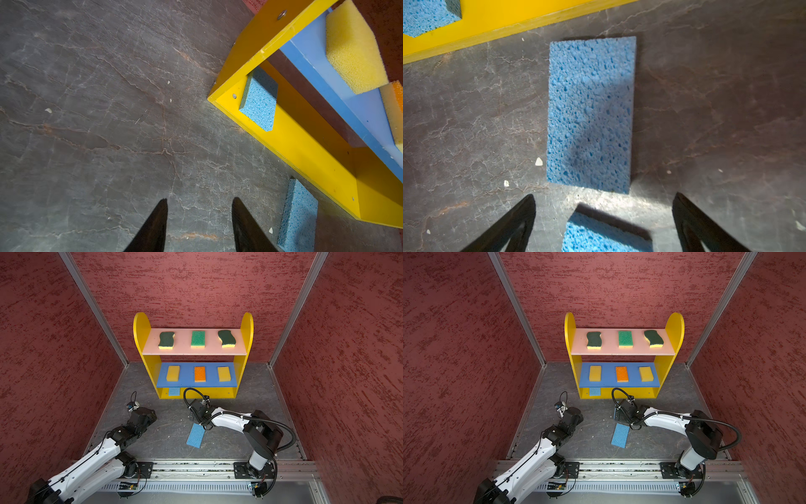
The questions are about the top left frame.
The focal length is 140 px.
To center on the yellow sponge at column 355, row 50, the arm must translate right.
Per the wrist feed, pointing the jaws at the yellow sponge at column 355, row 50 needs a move up.
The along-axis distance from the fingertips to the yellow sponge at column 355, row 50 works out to 10.6 centimetres.
